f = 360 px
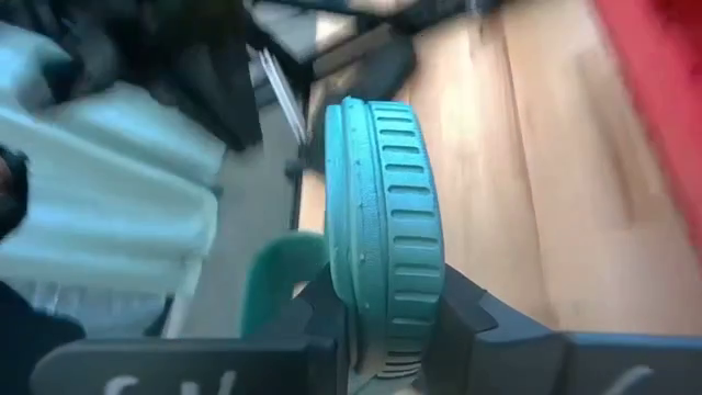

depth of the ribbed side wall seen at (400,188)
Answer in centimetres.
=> 8 centimeters
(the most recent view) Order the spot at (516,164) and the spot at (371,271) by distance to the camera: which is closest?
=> the spot at (371,271)
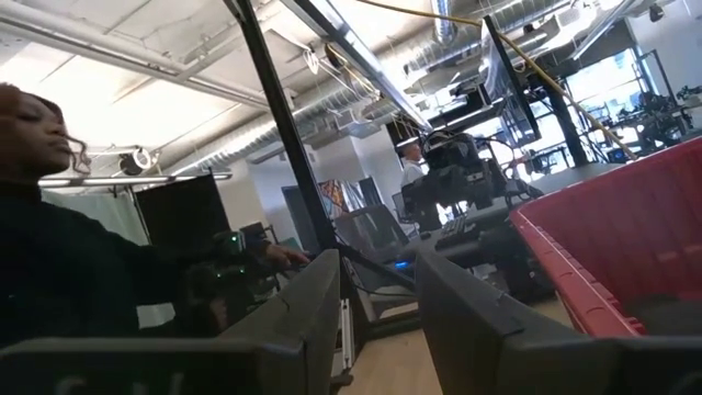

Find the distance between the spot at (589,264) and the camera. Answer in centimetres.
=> 53 centimeters
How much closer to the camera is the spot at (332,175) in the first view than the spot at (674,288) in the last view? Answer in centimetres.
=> 42 centimeters
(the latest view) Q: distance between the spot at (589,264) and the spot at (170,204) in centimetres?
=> 249 centimeters
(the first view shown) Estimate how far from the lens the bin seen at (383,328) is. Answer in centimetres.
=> 8 centimeters
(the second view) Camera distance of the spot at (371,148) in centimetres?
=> 517 centimeters
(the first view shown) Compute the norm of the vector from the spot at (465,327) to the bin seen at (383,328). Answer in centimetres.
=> 2 centimeters
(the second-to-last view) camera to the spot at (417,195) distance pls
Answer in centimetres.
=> 8 centimeters
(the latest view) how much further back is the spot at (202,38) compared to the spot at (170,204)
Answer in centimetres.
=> 56 centimeters
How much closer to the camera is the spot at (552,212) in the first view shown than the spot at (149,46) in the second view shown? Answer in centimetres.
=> 249 centimeters
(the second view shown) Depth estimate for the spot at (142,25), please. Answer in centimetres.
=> 262 centimeters
